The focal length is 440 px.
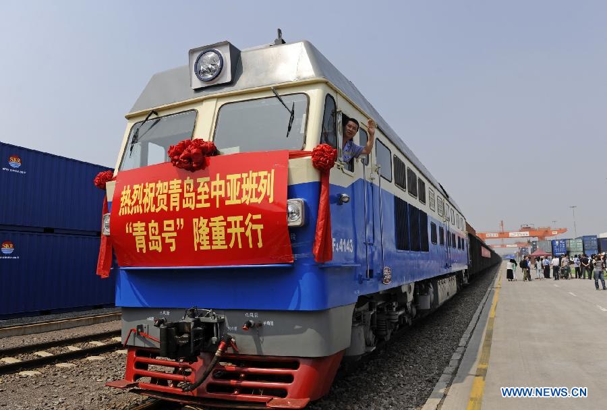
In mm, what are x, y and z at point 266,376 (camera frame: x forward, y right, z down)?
(3924, -329, 1535)

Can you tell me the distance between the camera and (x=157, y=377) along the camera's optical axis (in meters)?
4.18

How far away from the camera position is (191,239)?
13.1 feet

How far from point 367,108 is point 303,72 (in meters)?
1.71

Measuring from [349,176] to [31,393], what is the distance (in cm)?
462

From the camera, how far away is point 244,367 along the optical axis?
3.88 meters

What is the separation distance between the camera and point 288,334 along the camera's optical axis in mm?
3758

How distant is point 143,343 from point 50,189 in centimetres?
1009

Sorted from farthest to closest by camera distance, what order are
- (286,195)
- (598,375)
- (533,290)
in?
(533,290) > (598,375) > (286,195)

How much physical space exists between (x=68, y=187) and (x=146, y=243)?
406 inches

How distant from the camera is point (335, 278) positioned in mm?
3945

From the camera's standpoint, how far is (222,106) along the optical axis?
447cm

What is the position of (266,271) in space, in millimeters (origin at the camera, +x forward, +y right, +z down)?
(3834, -327, 581)

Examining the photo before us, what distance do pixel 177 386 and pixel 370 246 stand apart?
240 cm

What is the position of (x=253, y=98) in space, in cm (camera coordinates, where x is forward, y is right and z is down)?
(438, -50, -107)

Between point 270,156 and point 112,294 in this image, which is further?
point 112,294

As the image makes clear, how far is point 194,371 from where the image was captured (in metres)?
3.99

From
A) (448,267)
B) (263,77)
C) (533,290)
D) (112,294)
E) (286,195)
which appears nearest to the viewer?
(286,195)

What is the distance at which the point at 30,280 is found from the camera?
11758mm

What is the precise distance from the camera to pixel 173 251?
4.11 metres

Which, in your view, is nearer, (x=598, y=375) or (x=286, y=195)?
(x=286, y=195)

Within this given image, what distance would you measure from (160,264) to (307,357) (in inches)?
65.0

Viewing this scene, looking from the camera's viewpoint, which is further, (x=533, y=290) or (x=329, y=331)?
(x=533, y=290)
